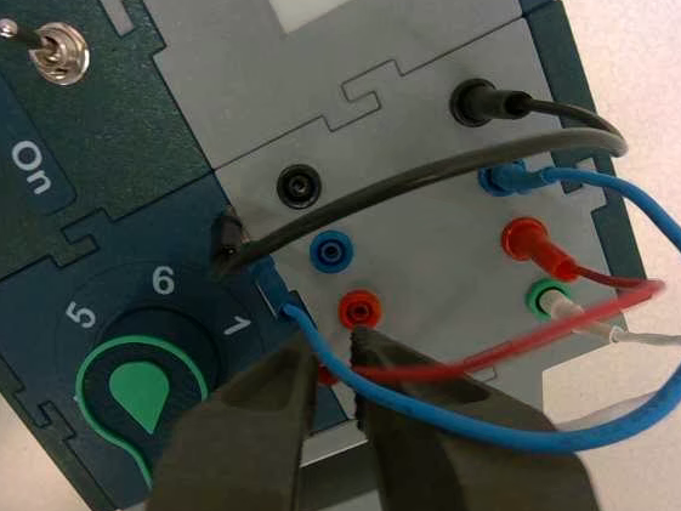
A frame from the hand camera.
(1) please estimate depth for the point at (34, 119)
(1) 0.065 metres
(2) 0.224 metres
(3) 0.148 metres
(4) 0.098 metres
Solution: 3
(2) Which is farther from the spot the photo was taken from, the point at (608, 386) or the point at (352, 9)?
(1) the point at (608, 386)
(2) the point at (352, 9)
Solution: 1
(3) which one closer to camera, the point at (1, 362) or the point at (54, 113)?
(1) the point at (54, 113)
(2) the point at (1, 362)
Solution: 1
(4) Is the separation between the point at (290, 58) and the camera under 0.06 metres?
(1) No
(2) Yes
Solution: 1
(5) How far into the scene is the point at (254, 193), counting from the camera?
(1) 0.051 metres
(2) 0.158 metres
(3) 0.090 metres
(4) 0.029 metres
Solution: 2
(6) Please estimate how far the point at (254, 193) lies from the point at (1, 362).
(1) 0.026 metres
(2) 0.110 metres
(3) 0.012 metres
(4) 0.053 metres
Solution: 2
